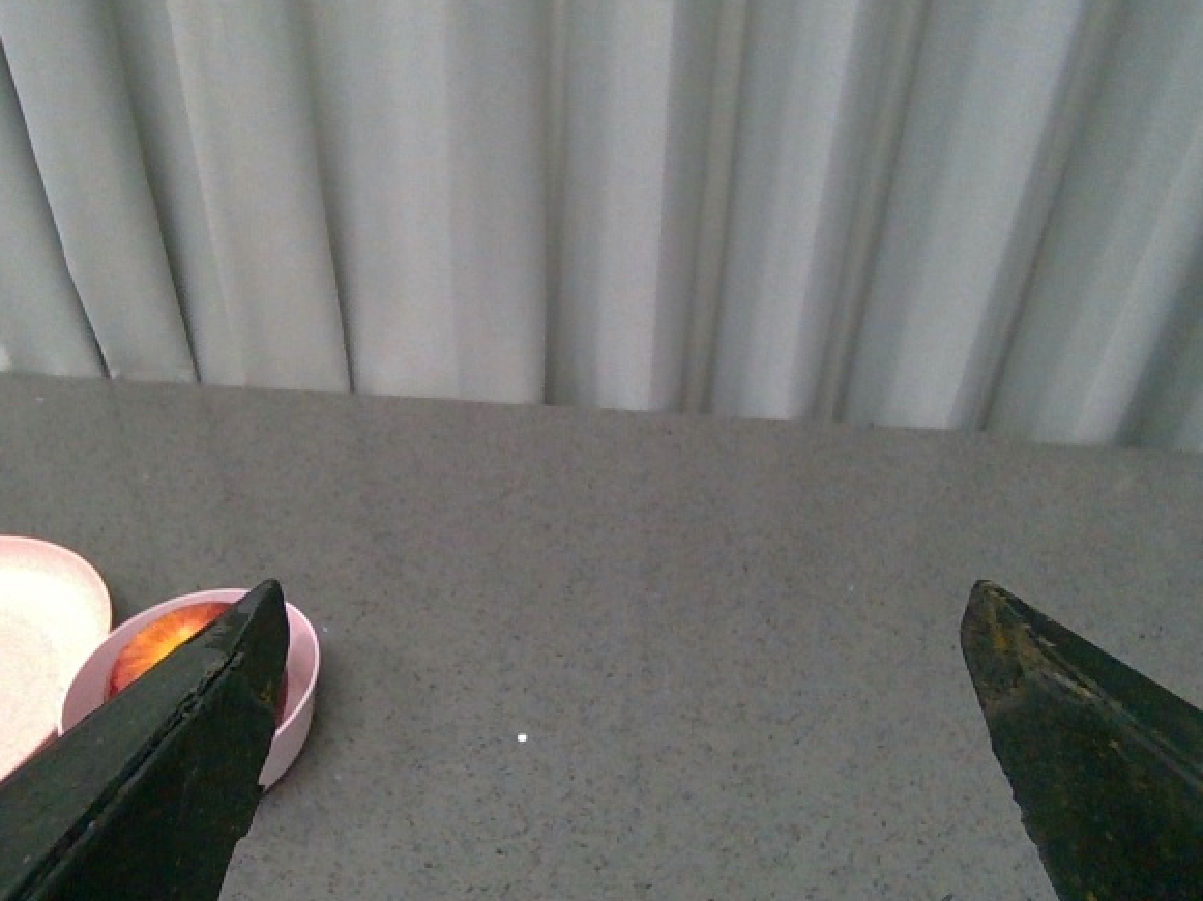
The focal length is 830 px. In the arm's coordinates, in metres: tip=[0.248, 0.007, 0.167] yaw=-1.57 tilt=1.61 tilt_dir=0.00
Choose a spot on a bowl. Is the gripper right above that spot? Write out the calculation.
Bowl: at (299, 717)
Where the gripper would land: below the picture
Offset right in the picture ≈ -0.129 m
Offset up in the picture ≈ 0.202 m
Picture right, in the arm's axes = (cos(yaw), sin(yaw)) = (cos(-1.57), sin(-1.57)) = (0.001, -1.000)
Picture up, in the arm's axes = (-sin(yaw), cos(yaw)) = (1.000, 0.001)
Move = offset right × picture right + offset up × picture up = -0.129 × (0.001, -1.000) + 0.202 × (1.000, 0.001) = (0.202, 0.129) m
Target = tip + move = (0.248, 0.007) + (0.202, 0.129) = (0.450, 0.136) m
Length of the move = √(0.202² + 0.129²) = 0.240 m
Lined up (within 0.02 m)? 0.240 ≥ 0.02, so no
